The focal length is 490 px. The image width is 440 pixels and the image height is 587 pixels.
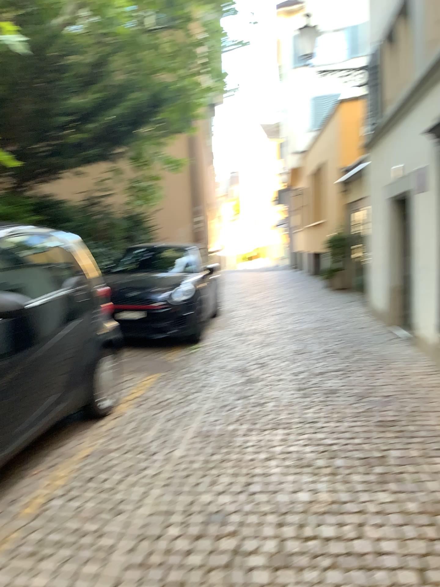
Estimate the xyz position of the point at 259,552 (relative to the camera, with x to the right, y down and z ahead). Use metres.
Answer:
(0.17, 1.16, 2.12)

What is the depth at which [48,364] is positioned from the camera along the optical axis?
3.12 meters

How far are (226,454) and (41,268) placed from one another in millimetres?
1899

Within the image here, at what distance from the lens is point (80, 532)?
2.36 metres

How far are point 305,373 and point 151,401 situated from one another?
1.59 meters

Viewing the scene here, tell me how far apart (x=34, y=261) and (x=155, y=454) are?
1.65 meters

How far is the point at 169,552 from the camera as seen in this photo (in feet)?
7.12

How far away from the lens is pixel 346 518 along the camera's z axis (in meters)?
2.32

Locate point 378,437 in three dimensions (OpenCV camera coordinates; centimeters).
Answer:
(105, 100, 323)

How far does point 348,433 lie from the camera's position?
3.34 metres

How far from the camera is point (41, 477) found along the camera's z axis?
2.93 meters

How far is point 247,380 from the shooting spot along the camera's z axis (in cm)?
482

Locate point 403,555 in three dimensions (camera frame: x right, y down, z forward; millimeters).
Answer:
(775, 1126, 2053)

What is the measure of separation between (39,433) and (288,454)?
5.55 feet

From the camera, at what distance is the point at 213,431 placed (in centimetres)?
356

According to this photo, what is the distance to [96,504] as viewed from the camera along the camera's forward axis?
262 cm

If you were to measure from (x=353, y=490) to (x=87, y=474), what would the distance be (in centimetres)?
156
